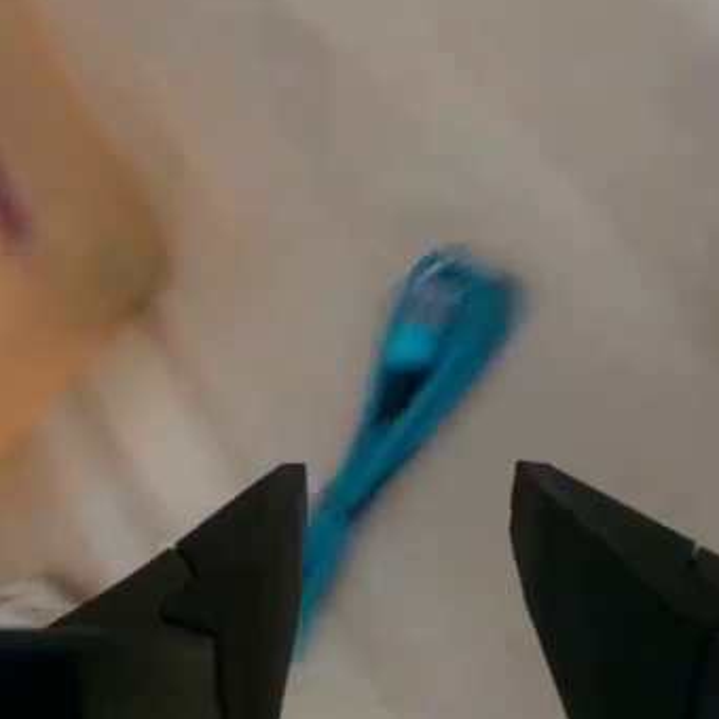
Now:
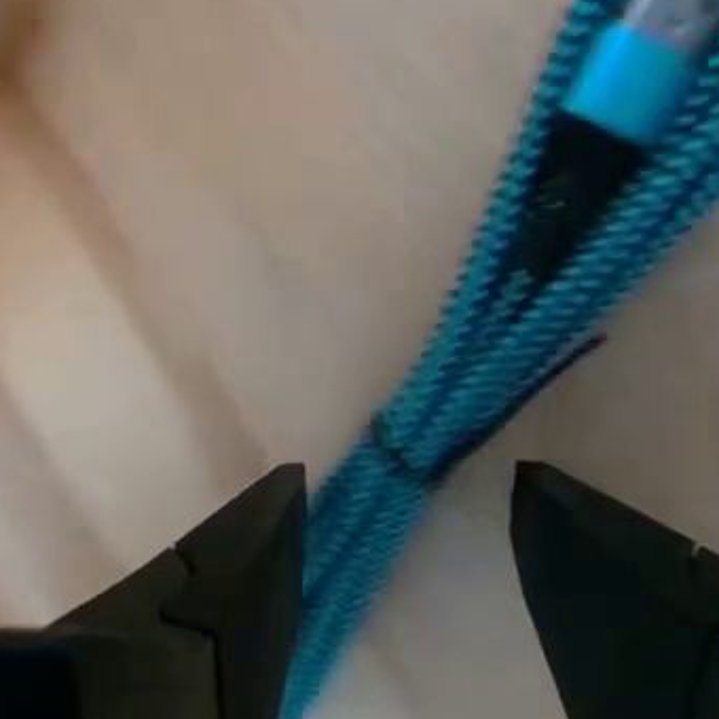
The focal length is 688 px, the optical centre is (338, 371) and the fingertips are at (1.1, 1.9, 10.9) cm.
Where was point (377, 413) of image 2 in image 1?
[327, 485]
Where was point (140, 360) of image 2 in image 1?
[213, 457]
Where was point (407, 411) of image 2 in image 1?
[340, 482]
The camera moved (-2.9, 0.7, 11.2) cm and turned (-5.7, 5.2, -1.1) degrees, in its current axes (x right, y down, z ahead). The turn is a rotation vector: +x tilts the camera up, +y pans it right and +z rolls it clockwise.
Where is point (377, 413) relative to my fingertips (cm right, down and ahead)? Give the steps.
Match in image 1: (327, 485)
Lens distortion: small
With the camera's turn undone = (327, 485) rotated by (5.7, -5.2, 1.1) degrees = (263, 415)
Parallax in x = 263 − 377 = -114 px
Pixels from centre = 263 − 338 = -75 px
Depth = (focal length × move right − pixels from centre × move ahead) / parallax = (688 × (-2.9) − (-75) × 11.2) / (-114) = (-1995.2 − (-840)) / (-114) = -1155.2 / (-114) = 10.1 cm
Right of the camera = (x − centre x) × depth / focal length = (377 − 338) × 10.1 / 688 = 0.6 cm
Down from the camera = (y − centre y) × depth / focal length = (413 − 371) × 10.1 / 688 = 0.6 cm
Offset = (right, down, depth) − fingertips = (0.6, 0.6, 10.1) − (1.1, 1.9, 10.9) = (-0.5, -1.3, -0.8) cm
Would closing now pinch that exact spot? maybe
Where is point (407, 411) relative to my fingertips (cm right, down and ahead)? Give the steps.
Match in image 1: (340, 482)
Lens distortion: small
With the camera's turn undone = (340, 482) rotated by (5.7, -5.2, 1.1) degrees = (276, 412)
Parallax in x = 276 − 407 = -131 px
Pixels from centre = 276 − 338 = -62 px
Depth = (focal length × move right − pixels from centre × move ahead) / parallax = (688 × (-2.9) − (-62) × 11.2) / (-131) = (-1995.2 − (-694.4)) / (-131) = -1300.8 / (-131) = 9.9 cm
Right of the camera = (x − centre x) × depth / focal length = (407 − 338) × 9.9 / 688 = 1.0 cm
Down from the camera = (y − centre y) × depth / focal length = (411 − 371) × 9.9 / 688 = 0.6 cm
Offset = (right, down, depth) − fingertips = (1.0, 0.6, 9.9) − (1.1, 1.9, 10.9) = (-0.1, -1.3, -1.0) cm
Would closing now pinch that exact spot? maybe
